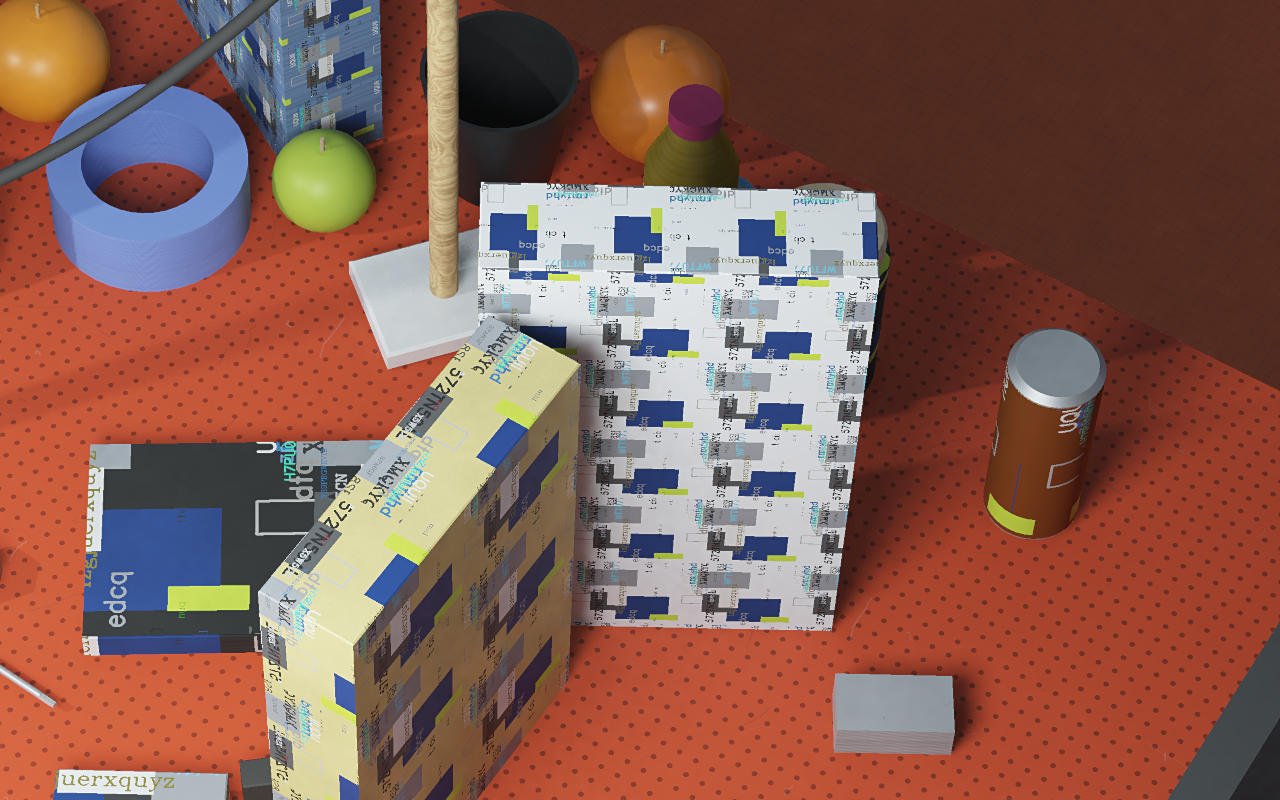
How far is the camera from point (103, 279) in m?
2.365

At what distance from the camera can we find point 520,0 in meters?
3.640

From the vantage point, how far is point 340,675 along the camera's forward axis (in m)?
1.916

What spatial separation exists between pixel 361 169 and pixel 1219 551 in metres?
0.535

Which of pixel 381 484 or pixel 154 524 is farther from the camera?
pixel 154 524

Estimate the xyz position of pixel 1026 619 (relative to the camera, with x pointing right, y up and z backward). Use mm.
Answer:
(212, -120, -2255)

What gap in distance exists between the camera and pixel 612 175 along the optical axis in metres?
2.427

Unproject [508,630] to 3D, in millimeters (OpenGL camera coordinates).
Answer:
(-67, -117, -2084)

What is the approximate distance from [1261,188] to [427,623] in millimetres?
1728

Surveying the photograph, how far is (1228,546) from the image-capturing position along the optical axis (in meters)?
2.288

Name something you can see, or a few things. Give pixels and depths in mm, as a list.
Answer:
- cup [510,98]: 2426 mm

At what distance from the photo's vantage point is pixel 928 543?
228.2cm

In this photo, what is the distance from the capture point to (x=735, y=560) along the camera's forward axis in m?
2.189

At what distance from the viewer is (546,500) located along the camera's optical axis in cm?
203.9

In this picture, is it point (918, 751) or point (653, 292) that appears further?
point (918, 751)

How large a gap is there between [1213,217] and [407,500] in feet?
5.617

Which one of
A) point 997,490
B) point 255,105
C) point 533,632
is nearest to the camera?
point 533,632

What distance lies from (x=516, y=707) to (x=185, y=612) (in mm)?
195
